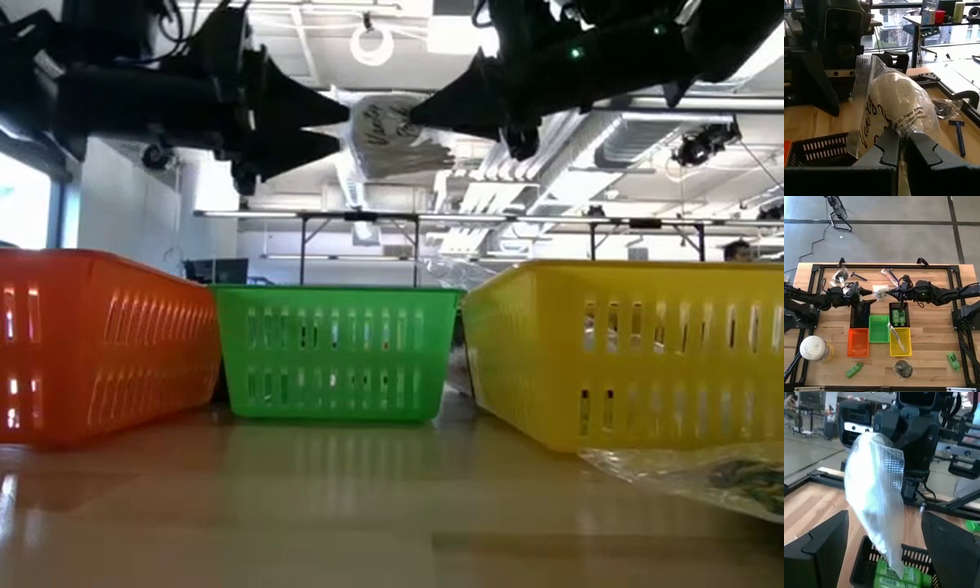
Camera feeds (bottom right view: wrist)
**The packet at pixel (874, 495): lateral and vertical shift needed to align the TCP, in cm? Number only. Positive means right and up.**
-0.7, 1.2

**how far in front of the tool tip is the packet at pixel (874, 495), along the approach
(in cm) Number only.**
1.6

